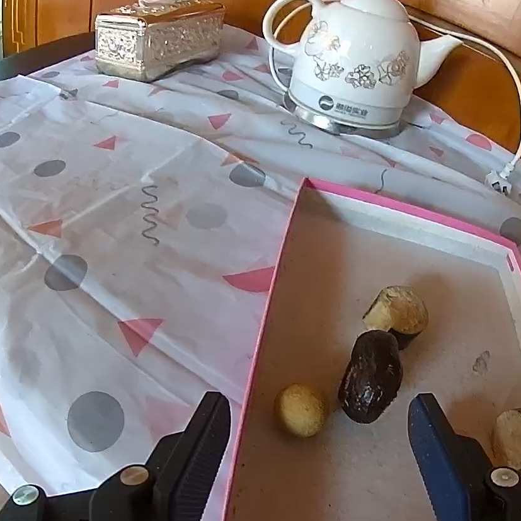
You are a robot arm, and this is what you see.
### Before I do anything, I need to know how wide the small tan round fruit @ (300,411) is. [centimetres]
2.2 centimetres

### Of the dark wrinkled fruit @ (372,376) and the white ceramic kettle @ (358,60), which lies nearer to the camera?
The dark wrinkled fruit

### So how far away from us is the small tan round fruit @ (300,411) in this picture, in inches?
6.5 inches

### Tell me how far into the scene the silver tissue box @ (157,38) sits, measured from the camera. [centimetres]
38.7 centimetres

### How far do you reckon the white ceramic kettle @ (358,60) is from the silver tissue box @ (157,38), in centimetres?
26.6 centimetres

